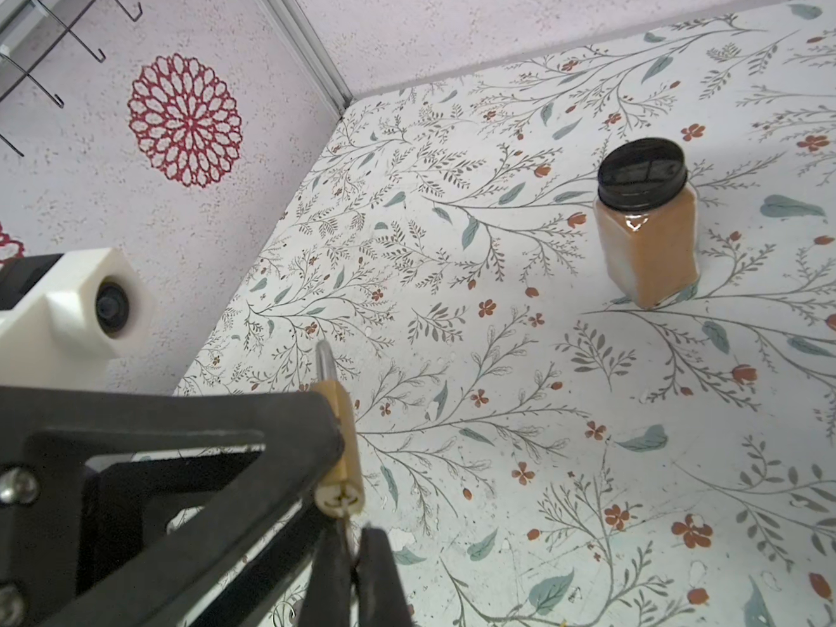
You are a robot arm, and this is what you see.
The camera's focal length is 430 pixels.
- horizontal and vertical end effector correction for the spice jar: Right: 6.4 inches, up: 1.4 inches
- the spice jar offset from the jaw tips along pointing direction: 6.8 inches
